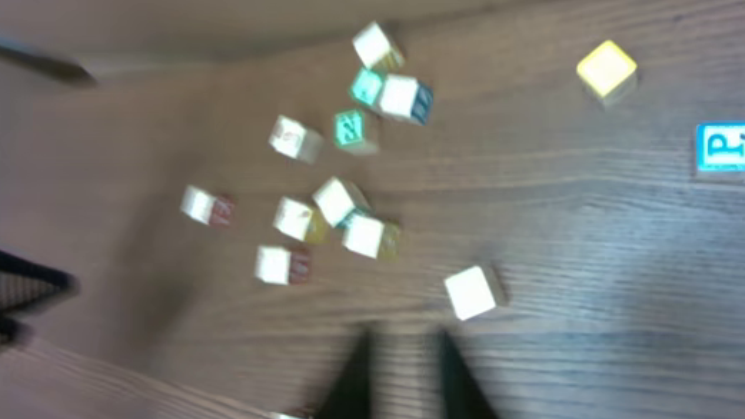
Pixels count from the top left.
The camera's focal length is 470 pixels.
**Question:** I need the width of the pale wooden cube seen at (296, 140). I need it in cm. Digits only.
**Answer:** 4.5

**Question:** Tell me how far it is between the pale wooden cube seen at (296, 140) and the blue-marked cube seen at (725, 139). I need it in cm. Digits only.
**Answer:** 34.1

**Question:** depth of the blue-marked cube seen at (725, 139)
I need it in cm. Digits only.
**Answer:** 28.0

